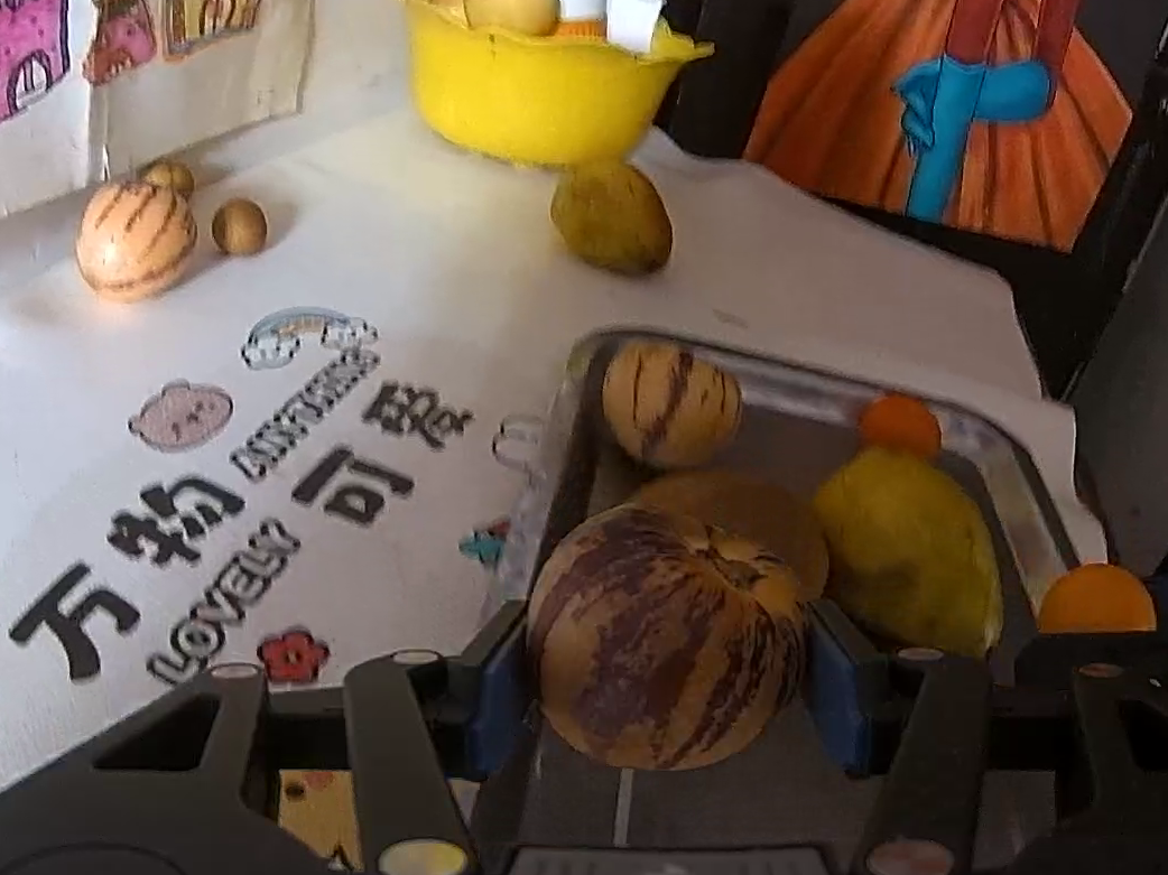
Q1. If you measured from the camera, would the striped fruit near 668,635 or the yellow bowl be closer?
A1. The striped fruit is the nearer one.

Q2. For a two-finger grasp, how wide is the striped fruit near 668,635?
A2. Roughly 0.045 metres.

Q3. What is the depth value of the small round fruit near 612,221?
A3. Close to 0.399 metres.

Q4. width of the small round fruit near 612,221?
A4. I'd put it at 0.062 metres.

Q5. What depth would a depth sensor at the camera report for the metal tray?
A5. It's about 0.193 metres away.

